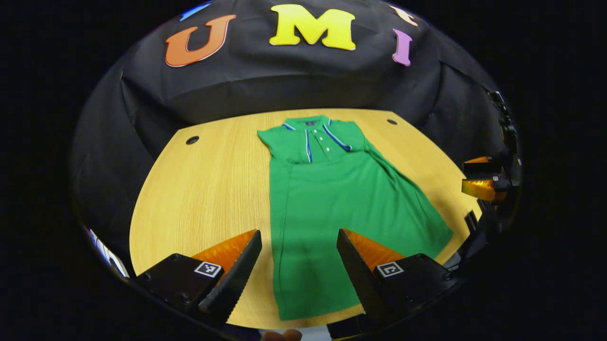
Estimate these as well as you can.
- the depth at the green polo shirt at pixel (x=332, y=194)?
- About 25.4 centimetres
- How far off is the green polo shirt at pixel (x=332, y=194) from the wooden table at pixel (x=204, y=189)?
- About 24.8 centimetres
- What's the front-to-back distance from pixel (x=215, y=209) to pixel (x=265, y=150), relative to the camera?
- About 12.3 centimetres
